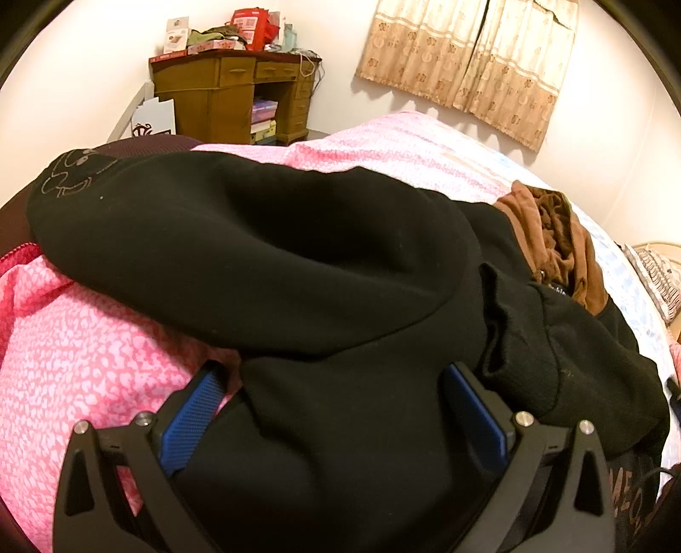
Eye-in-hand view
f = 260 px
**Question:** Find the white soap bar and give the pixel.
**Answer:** Not in frame

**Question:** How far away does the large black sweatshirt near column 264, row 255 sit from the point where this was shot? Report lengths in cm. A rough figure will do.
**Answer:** 8

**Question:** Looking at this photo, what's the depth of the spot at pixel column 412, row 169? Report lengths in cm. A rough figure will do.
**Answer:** 31

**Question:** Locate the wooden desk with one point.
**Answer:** column 238, row 98

